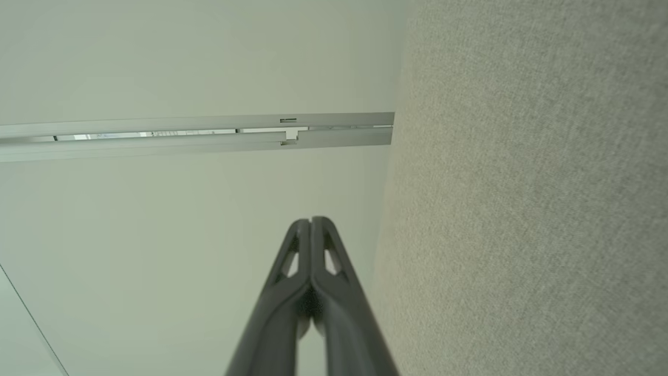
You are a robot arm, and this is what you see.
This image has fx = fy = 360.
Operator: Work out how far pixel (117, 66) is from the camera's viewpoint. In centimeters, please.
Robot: 66.0 centimeters
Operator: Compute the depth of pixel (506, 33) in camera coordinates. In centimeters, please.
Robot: 21.8 centimeters
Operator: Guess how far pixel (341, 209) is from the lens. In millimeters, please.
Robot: 873 millimeters
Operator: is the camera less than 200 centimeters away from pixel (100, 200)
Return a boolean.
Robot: true
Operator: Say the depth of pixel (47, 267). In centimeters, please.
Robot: 80.6 centimeters
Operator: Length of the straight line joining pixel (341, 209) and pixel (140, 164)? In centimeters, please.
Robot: 45.9 centimeters
